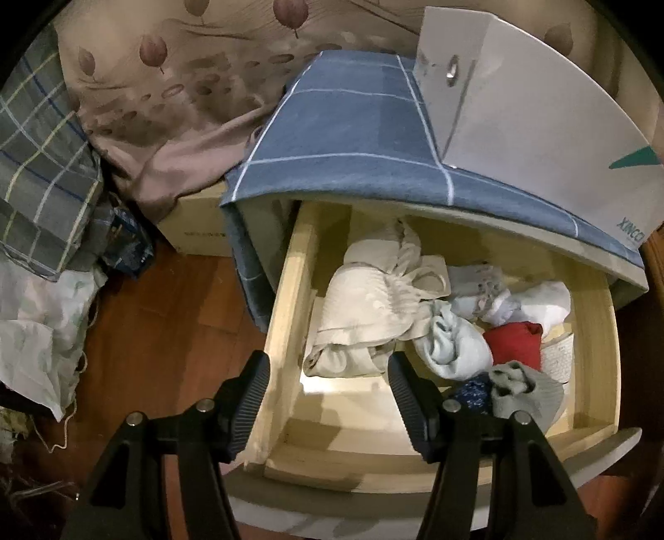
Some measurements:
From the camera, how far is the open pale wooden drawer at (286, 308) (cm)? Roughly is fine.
approx. 19 centimeters
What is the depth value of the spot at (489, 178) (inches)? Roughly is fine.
approx. 6 inches
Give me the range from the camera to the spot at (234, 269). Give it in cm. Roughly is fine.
approx. 65 centimeters
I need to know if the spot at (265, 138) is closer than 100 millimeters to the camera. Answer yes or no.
no
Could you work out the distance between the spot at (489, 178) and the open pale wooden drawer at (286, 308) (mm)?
approx. 179 millimeters
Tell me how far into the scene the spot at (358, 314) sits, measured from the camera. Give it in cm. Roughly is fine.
approx. 19 centimeters
